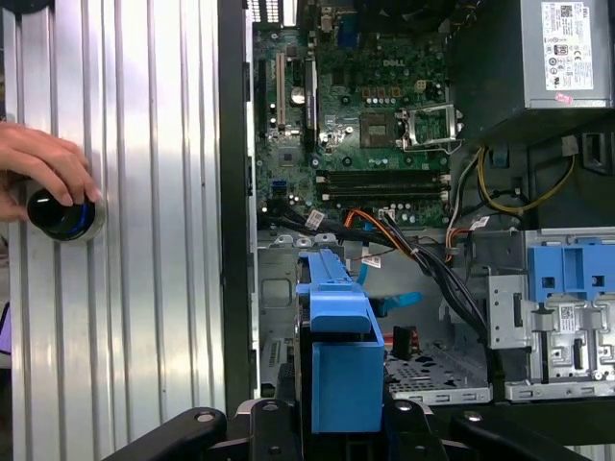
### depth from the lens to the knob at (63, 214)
about 41.2 centimeters

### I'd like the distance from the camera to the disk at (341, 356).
about 10.9 centimeters

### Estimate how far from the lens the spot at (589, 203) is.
about 37.4 centimeters

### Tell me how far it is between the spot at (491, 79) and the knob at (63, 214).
about 46.9 centimeters

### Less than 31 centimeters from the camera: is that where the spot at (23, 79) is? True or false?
false

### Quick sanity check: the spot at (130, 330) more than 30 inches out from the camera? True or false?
false

